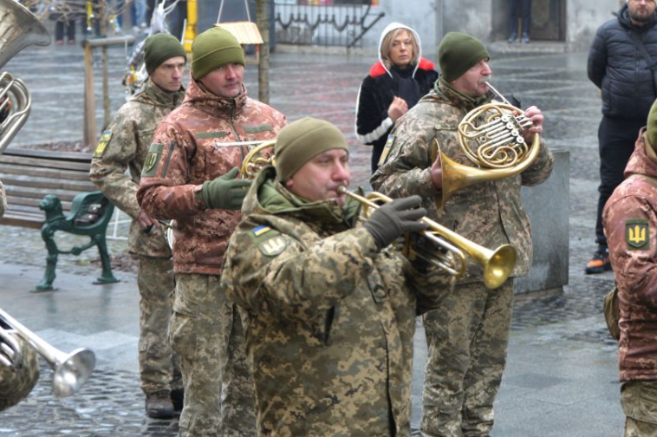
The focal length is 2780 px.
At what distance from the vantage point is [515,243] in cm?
1185

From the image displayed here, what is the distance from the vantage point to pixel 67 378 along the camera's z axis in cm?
675

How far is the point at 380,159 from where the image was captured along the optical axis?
39.5 ft

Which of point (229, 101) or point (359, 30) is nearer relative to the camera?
point (229, 101)

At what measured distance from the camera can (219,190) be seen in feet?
34.5

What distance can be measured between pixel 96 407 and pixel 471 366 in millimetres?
2474

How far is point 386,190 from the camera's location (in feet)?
38.6

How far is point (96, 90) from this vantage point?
36.5 metres

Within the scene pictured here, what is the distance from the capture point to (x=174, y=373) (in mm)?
13737

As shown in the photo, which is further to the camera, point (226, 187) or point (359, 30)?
point (359, 30)

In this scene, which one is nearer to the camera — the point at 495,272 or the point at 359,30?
the point at 495,272

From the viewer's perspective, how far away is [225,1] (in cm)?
4690

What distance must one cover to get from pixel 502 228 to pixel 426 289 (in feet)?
11.9

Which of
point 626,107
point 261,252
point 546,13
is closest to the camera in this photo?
point 261,252

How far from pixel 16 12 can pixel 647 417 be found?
6.21m

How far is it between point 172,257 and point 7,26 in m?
1.99

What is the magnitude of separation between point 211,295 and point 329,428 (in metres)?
3.23

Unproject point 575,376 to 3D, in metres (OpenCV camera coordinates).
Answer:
(1.27, 0.81, 14.30)

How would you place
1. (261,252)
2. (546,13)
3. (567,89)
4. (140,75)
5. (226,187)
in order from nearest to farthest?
(261,252)
(226,187)
(140,75)
(567,89)
(546,13)

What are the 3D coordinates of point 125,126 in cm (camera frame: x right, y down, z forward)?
(-101, -46, 1374)

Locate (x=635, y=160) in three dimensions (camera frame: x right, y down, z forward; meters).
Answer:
(1.05, -0.20, 9.51)

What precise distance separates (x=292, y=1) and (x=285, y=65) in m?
8.49

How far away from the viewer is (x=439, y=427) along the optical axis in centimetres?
1173
